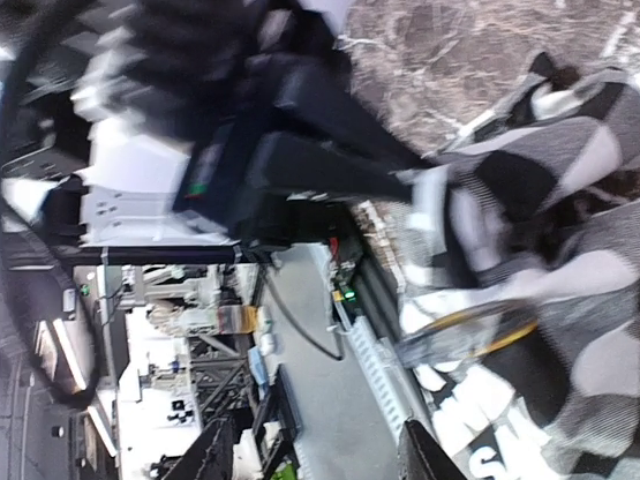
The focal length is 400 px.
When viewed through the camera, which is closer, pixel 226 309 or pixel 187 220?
pixel 187 220

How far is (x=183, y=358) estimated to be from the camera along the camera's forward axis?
3.48 meters

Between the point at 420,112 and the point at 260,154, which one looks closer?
the point at 260,154

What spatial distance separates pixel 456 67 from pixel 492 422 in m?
0.30

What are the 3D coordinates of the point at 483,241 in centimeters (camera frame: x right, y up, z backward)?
(4.9, -0.1, -11.1)

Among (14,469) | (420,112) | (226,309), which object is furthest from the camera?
(14,469)

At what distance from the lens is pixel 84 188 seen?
1.346ft

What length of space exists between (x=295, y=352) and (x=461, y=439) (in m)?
0.51

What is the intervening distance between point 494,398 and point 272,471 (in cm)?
85.6

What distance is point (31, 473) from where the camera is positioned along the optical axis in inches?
115.78

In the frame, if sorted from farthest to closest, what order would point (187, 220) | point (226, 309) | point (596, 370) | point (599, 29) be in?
1. point (226, 309)
2. point (599, 29)
3. point (187, 220)
4. point (596, 370)

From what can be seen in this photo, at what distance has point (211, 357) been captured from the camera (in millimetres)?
3660

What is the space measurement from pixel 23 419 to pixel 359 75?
4821 mm

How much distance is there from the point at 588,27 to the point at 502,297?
0.748 feet

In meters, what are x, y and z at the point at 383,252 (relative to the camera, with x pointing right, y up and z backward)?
(0.073, -0.014, -0.450)

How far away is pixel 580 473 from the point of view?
16.2cm

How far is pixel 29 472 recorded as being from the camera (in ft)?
9.62

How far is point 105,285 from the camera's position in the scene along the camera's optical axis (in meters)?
0.85

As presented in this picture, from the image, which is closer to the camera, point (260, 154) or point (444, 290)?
point (444, 290)

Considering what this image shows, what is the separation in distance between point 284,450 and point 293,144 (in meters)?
0.83

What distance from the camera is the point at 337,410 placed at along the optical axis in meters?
0.56

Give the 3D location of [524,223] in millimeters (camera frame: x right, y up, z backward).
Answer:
(70, 6, -124)

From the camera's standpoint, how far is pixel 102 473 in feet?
11.56
